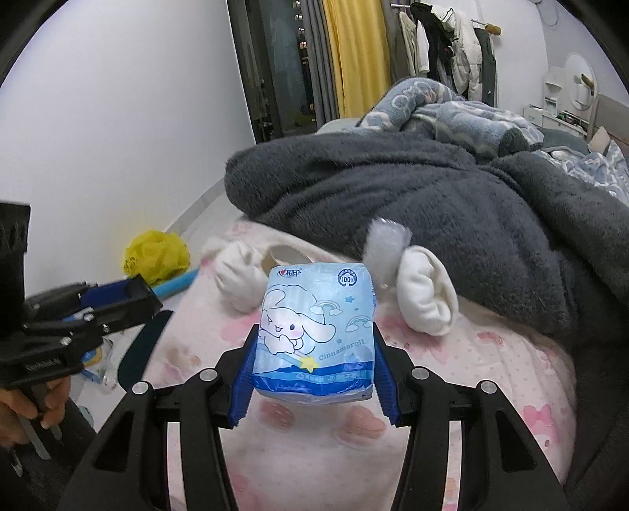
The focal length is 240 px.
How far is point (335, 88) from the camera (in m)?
1.497
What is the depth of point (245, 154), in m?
0.328
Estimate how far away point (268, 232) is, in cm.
32.4
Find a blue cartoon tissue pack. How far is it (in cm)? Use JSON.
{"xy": [315, 334], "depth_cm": 10.8}
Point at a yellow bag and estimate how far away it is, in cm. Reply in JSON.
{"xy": [158, 256], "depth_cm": 93.4}
